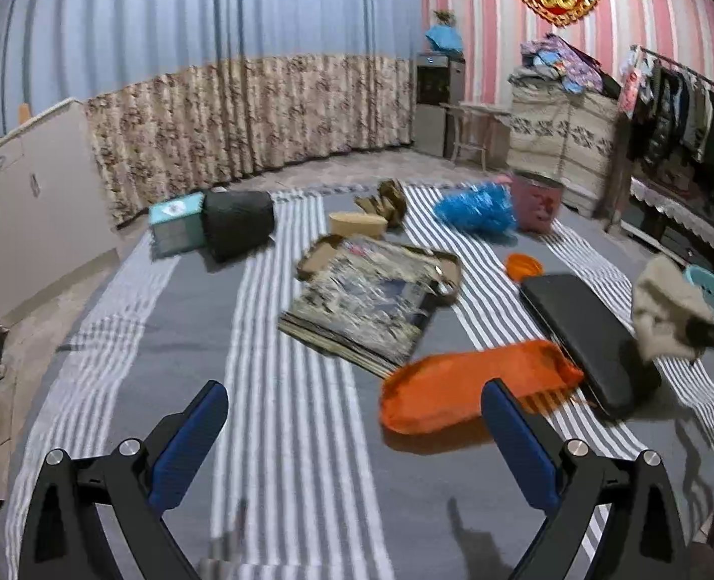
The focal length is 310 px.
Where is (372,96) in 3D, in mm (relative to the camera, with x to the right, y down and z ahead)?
(147, -1762, 2434)

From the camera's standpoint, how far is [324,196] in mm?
442

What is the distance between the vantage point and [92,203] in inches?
43.07

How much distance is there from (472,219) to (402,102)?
2.88 m

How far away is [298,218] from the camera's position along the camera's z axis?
1.270 feet

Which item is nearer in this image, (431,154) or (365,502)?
(365,502)

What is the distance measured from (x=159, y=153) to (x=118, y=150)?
312mm

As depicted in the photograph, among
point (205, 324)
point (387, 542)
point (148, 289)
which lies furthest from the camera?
point (148, 289)

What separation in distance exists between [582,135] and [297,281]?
7.091ft

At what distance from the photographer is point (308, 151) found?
2428 millimetres

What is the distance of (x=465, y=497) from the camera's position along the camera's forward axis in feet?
0.41

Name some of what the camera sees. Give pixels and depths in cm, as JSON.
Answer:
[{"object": "black case", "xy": [589, 339], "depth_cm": 18.8}, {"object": "magazine", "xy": [367, 298], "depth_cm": 22.7}, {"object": "orange bag", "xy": [473, 384], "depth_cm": 16.7}, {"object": "striped sheet", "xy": [272, 328], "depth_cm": 22.9}]

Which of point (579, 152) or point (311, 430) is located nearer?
point (311, 430)

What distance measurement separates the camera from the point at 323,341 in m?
0.21

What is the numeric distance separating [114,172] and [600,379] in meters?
2.33

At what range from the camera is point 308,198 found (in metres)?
0.44

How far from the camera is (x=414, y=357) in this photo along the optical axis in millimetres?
205

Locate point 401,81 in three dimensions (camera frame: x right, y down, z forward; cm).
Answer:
(43.5, -200.3, 247.5)
